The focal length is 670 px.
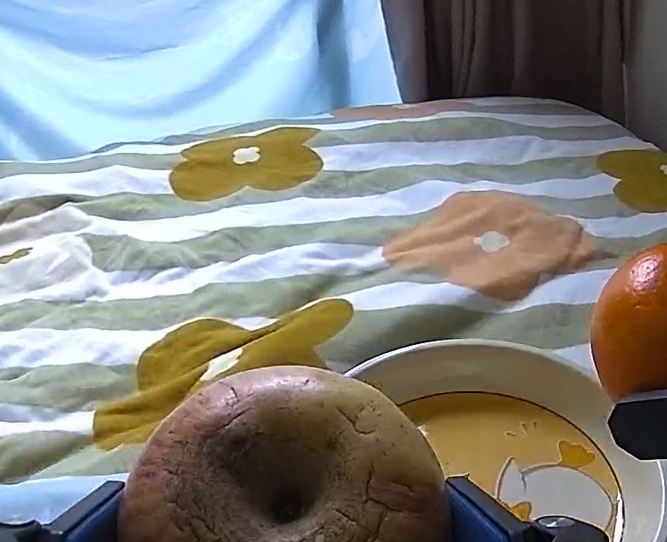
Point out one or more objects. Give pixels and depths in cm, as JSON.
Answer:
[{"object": "large russet apple", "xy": [284, 521], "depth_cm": 11.8}, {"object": "bowl", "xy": [560, 433], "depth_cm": 36.2}, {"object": "bed", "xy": [119, 276], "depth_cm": 90.6}]

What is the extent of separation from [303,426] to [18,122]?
63.32 inches

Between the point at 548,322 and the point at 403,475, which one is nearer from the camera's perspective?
the point at 403,475

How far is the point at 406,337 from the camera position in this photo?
725mm

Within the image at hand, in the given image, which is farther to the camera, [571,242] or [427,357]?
[571,242]

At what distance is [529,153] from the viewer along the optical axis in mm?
1137

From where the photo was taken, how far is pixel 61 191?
42.83 inches

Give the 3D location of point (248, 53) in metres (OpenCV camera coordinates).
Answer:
(-0.196, -0.523, 1.520)

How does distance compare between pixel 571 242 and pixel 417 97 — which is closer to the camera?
pixel 571 242

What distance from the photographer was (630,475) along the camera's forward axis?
1.042 ft

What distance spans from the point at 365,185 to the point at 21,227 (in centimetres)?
57.2

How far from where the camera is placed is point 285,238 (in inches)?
37.22

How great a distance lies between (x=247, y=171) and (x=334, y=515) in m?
1.026

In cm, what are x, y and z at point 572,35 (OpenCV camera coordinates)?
(56.7, -56.7, 143.9)

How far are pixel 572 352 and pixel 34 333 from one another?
0.666m

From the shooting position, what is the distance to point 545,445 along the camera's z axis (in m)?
0.356

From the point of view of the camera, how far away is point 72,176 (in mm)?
1130

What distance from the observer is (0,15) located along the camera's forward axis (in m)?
1.350
